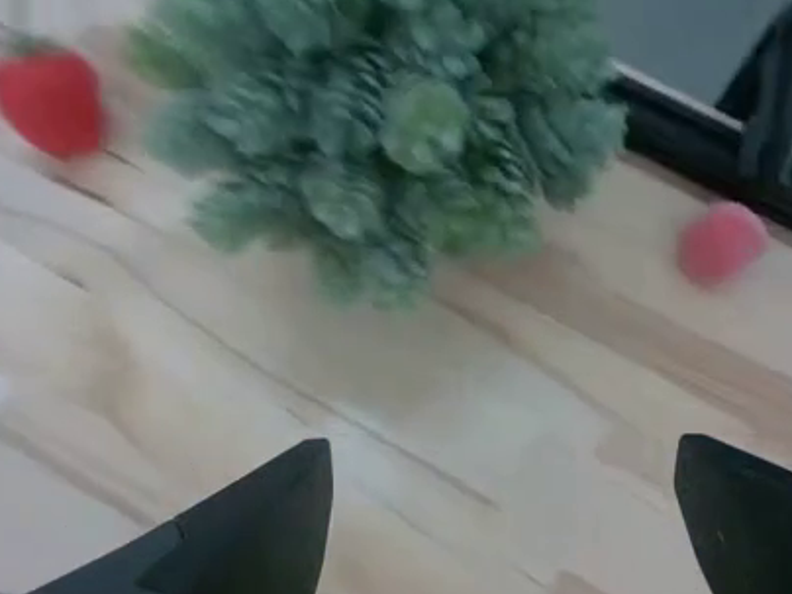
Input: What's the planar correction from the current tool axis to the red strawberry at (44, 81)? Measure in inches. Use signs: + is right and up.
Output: -6.8, 2.7
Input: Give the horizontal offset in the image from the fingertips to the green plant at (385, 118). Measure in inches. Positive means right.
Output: -1.0
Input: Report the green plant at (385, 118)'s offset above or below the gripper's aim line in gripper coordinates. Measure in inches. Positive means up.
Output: 2.1
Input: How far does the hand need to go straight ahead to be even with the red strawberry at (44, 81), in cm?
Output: 17.8
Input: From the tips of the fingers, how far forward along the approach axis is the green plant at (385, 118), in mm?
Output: 60
